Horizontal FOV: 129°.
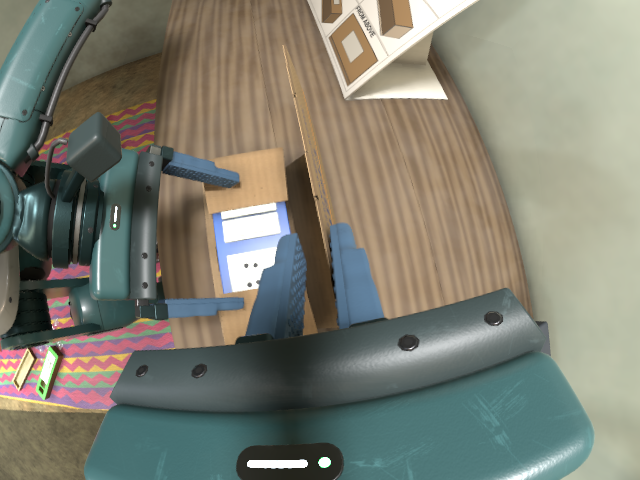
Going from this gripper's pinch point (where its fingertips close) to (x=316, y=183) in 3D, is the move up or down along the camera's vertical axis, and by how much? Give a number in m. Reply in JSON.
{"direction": "up", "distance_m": 0.031}

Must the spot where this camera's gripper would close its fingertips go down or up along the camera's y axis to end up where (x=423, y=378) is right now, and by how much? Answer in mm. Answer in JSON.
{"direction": "down", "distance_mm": 24}

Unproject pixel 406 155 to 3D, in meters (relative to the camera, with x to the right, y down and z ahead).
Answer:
(0.124, -0.122, 0.384)

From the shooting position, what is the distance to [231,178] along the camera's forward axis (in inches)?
10.25

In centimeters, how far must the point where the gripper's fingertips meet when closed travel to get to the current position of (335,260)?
3.8

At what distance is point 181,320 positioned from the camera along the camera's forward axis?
30.2 cm

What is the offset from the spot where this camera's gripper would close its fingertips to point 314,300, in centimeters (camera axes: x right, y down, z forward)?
(-0.5, 6.6, 16.5)

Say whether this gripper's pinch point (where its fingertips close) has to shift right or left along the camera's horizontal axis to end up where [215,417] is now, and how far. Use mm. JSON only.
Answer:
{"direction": "left", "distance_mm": 21}

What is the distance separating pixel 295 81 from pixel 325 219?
0.313 feet

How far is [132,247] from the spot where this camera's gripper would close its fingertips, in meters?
0.129

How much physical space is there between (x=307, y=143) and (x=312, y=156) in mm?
11

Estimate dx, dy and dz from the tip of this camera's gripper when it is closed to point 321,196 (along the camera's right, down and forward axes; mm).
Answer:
(2, -26, 1)

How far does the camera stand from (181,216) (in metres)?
0.326

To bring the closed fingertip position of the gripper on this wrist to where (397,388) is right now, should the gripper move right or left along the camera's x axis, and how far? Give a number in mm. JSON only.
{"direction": "right", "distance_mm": 16}

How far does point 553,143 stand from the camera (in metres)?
0.277

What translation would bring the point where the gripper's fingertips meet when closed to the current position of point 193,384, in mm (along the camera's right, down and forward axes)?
(-29, 32, -95)

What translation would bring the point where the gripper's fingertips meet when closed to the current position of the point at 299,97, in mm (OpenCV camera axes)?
(-12, -93, 11)

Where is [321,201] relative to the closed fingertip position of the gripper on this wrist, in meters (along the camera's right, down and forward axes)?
(0.002, -0.023, -0.005)

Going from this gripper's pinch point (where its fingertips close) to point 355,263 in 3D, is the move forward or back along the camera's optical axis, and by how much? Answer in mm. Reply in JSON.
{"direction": "back", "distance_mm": 43}

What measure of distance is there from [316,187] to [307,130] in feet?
0.156
